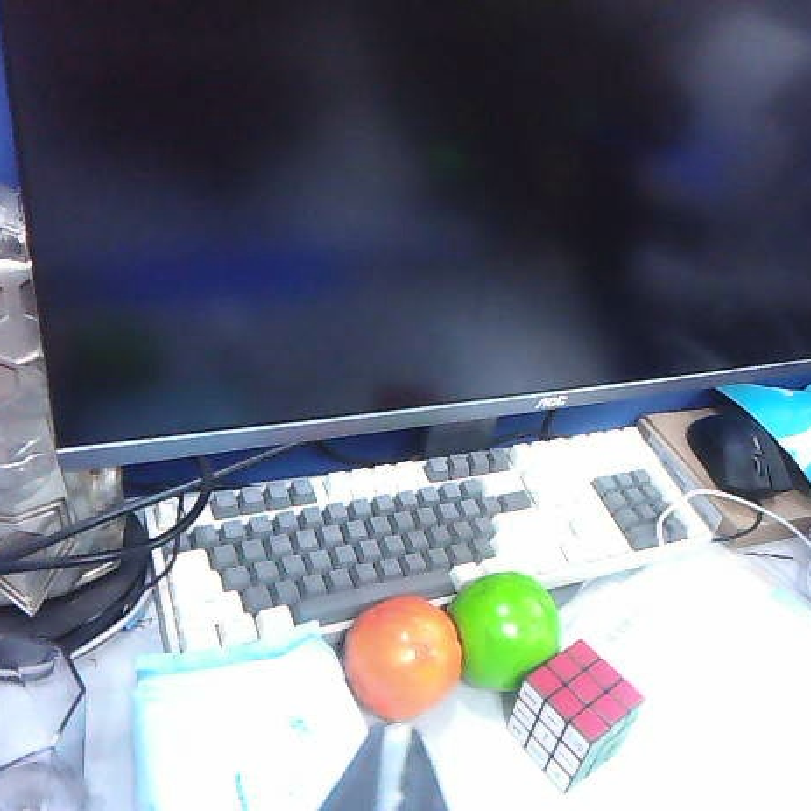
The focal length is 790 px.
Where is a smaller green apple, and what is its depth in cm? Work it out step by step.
Pixel: (505, 617)
Opposite edges: (496, 573), (518, 685)
Size in the image = √((518 - 496)² + (685 - 573)²) = 114 px
Actual size ≈ 7.3 cm
Depth = focal length · actual size / size in the image = 790 · 7.3 / 114 = 50.6 cm
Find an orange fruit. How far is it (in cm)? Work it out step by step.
Pixel: (400, 643)
Opposite edges: (349, 683), (454, 631)
Size in the image = √((454 - 349)² + (683 - 631)²) = 117 px
Actual size ≈ 7.2 cm
Depth = focal length · actual size / size in the image = 790 · 7.2 / 117 = 48.6 cm
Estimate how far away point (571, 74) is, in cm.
39.8
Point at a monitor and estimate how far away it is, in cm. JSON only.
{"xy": [338, 218], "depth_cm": 39.1}
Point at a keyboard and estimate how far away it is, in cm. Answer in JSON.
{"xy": [279, 552], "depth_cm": 56.0}
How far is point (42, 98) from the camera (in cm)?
30.5
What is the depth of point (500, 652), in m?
0.515
